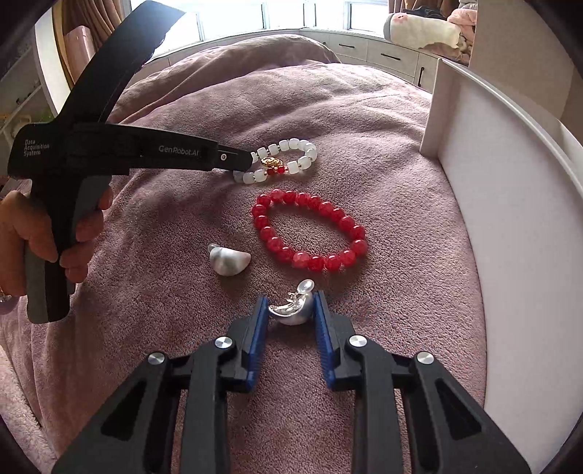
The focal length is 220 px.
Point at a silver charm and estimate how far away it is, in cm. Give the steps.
Pixel: (294, 313)
Endpoints: (277, 320), (312, 294)
Apparent size = sqrt((312 - 277)**2 + (320 - 294)**2) = 44 px
True size ~ 2.2 cm
Distance = focal length * true size / apparent size = 220 * 2.2 / 44 = 11.0 cm
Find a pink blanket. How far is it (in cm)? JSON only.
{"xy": [152, 292], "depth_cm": 12.0}
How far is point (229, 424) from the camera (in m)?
0.08
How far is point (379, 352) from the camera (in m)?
0.07
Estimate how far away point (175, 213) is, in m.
0.15
